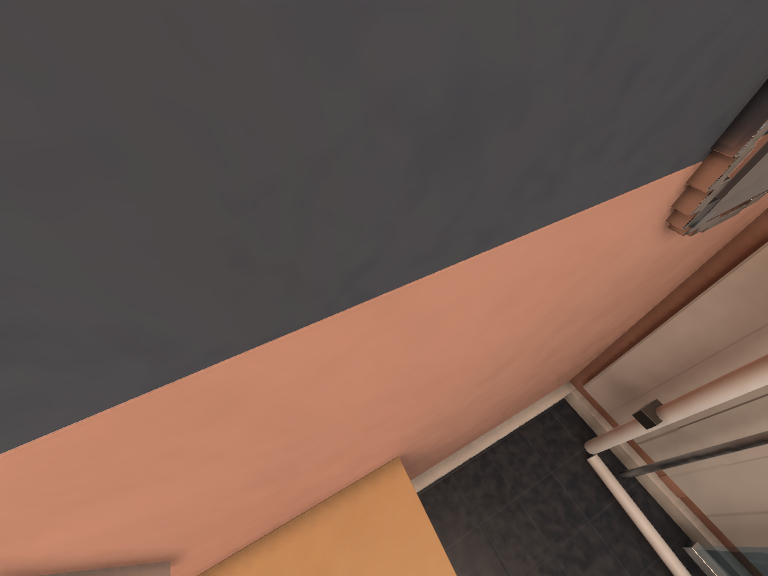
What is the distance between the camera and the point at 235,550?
660 millimetres

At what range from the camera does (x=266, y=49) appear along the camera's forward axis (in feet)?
0.343

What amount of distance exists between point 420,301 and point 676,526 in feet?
6.448

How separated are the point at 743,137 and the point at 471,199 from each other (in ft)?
1.147

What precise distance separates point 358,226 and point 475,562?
5.523 ft

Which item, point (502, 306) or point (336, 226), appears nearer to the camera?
point (336, 226)

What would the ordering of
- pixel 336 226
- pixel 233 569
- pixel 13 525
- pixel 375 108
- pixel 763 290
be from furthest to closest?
1. pixel 763 290
2. pixel 233 569
3. pixel 13 525
4. pixel 336 226
5. pixel 375 108

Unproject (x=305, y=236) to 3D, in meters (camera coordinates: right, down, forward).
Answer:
(-0.043, -0.028, 0.167)

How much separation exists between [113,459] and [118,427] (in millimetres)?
47

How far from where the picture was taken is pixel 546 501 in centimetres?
141.7

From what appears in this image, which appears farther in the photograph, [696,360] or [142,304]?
[696,360]

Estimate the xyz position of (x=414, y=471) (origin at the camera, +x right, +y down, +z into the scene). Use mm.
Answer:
(122, 736, 1217)

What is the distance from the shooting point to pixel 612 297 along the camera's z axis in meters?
0.665

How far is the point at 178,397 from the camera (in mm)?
212

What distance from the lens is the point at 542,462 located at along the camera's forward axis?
4.978 ft

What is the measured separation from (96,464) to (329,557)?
0.652 meters

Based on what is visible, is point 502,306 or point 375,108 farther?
point 502,306

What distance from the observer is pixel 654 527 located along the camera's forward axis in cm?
135.0

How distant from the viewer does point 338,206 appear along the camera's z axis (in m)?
0.164

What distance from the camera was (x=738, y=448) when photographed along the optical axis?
944mm

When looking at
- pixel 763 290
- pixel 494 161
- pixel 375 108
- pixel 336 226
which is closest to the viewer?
pixel 375 108

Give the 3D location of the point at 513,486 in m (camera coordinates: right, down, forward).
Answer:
(0.622, 0.953, 1.456)

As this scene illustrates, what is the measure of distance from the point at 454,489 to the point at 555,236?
1535mm
